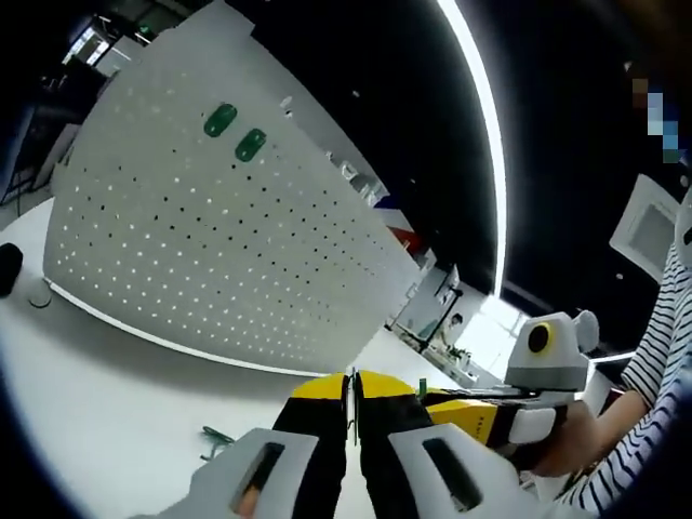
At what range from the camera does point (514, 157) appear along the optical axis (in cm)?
176.4

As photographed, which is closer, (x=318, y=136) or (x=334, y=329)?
(x=334, y=329)

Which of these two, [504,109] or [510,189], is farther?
[510,189]

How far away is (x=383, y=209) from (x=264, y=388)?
4047 millimetres

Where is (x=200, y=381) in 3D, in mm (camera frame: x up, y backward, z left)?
(-171, -258, 219)

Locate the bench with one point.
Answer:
(119, 378)

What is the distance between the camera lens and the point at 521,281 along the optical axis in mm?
3634

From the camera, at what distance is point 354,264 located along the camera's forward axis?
428 millimetres

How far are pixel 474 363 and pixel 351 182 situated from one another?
14.652 feet

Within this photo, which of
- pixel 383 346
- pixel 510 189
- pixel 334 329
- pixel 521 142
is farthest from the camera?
pixel 510 189

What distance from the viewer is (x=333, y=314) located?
1.491ft

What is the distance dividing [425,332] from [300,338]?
1.889 m

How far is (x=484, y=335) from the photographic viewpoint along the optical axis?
14.480 feet

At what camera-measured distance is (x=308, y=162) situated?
28.9cm

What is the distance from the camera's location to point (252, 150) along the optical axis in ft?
0.777

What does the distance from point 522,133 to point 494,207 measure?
1384mm

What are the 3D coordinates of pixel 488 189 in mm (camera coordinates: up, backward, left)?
(1015, -2498, -1856)

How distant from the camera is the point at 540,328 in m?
0.134
